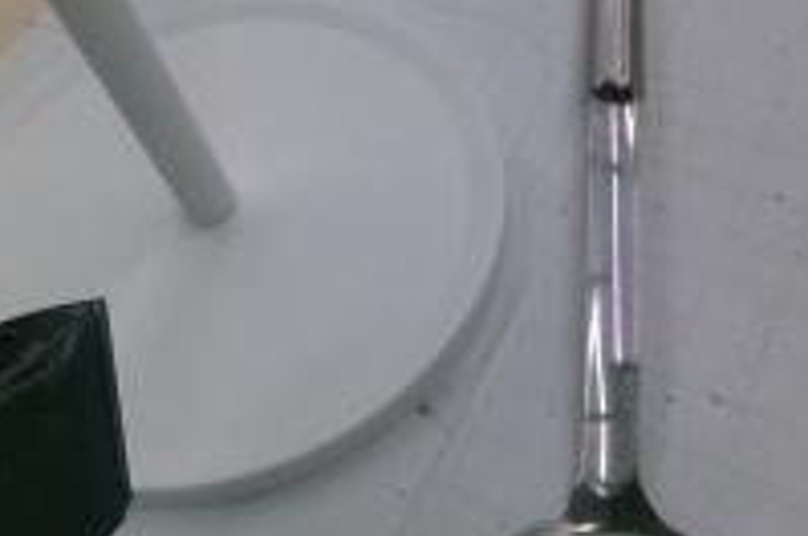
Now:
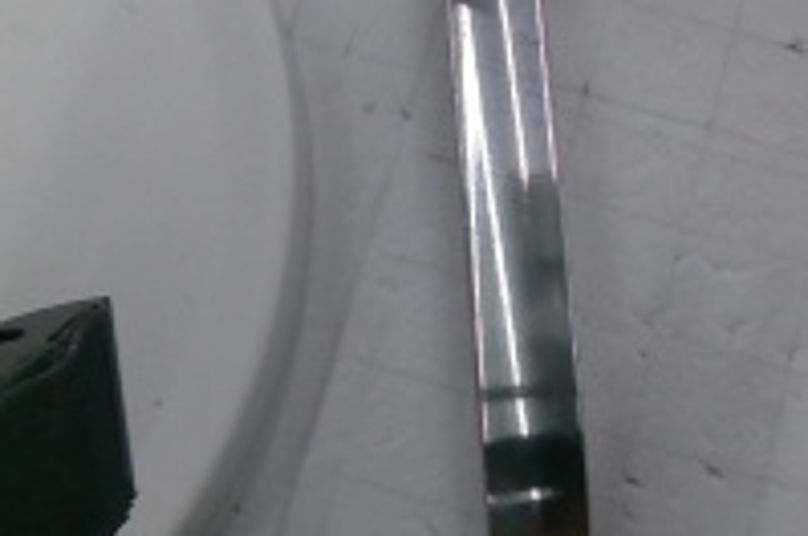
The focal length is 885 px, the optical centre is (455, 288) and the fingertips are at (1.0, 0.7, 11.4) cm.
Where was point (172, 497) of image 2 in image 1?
[405, 374]
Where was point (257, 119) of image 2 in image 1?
[488, 200]
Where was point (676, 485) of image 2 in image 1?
[693, 404]
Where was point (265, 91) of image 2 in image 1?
[494, 188]
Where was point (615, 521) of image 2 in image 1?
[655, 419]
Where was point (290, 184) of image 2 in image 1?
[500, 229]
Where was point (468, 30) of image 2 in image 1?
[600, 172]
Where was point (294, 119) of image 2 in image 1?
[505, 209]
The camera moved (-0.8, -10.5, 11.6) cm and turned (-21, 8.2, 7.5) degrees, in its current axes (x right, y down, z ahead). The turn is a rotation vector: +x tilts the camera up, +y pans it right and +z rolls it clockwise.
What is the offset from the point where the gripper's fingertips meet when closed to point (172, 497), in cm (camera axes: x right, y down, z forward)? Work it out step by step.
Same point in image 1: (405, 374)
Lens distortion: small
Corrected for the turn = (405, 374) rotated by (21, -8.2, -7.5) degrees = (261, 57)
Disparity in y = 57 - 497 = -440 px
Pixels from centre = 57 - 288 = -231 px
Depth = (focal length * move down - pixels from centre * move ahead) / disparity = (885 * (-10.5) - (-231) * 11.6) / (-440) = (-9292.5 - (-2679.6)) / (-440) = -6612.9 / (-440) = 15.0 cm
Right of the camera = (x - centre x) * depth / focal length = (172 - 455) * 15.0 / 885 = -4.8 cm
Down from the camera = (y - centre y) * depth / focal length = (497 - 288) * 15.0 / 885 = 3.5 cm
From the fingertips = (right, down, depth) - fingertips = (-4.8, 3.5, 15.0) - (1.0, 0.7, 11.4) = (-5.8, 2.8, 3.6) cm
If I closed now, would that point be between the fingertips? no
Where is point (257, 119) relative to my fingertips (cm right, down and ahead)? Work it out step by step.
Same point in image 1: (488, 200)
Lens distortion: small
Corrected for the turn = (488, 200) rotated by (21, -8.2, -7.5) degrees = (320, -153)
Disparity in y = -153 - 119 = -272 px
Pixels from centre = -153 - 288 = -441 px
Depth = (focal length * move down - pixels from centre * move ahead) / disparity = (885 * (-10.5) - (-441) * 11.6) / (-272) = (-9292.5 - (-5115.6)) / (-272) = -4176.9 / (-272) = 15.4 cm
Right of the camera = (x - centre x) * depth / focal length = (257 - 455) * 15.4 / 885 = -3.4 cm
Down from the camera = (y - centre y) * depth / focal length = (119 - 288) * 15.4 / 885 = -2.9 cm
From the fingertips = (right, down, depth) - fingertips = (-3.4, -2.9, 15.4) - (1.0, 0.7, 11.4) = (-4.4, -3.6, 4.0) cm
If I closed now, would that point be between the fingertips? no
